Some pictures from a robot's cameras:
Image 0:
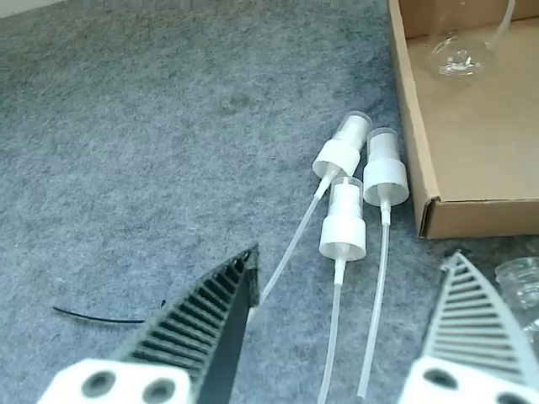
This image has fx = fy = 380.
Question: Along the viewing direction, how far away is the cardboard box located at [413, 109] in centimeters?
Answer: ~18.2 centimetres

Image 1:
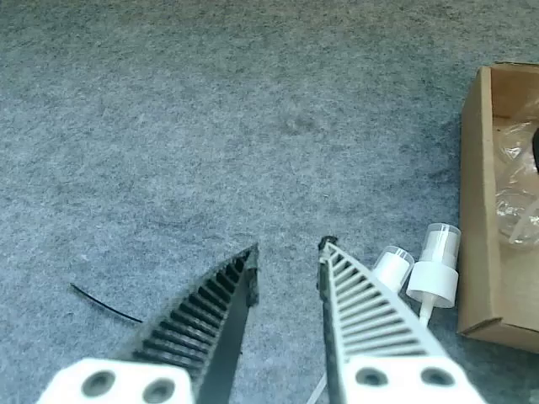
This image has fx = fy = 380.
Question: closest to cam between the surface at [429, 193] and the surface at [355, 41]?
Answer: the surface at [429, 193]

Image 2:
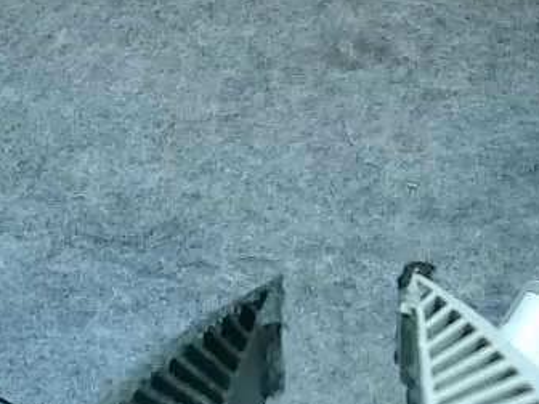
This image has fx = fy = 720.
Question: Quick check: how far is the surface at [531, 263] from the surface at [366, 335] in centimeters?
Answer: ~5.6 centimetres

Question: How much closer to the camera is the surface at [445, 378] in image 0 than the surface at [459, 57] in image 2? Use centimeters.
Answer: 18.5 centimetres

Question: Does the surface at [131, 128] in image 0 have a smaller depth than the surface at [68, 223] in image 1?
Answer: no

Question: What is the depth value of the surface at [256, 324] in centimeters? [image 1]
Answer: ~20.5 centimetres

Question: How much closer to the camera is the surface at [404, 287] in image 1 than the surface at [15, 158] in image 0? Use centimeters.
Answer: 10.1 centimetres

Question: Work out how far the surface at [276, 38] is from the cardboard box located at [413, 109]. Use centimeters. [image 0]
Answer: ~15.5 centimetres

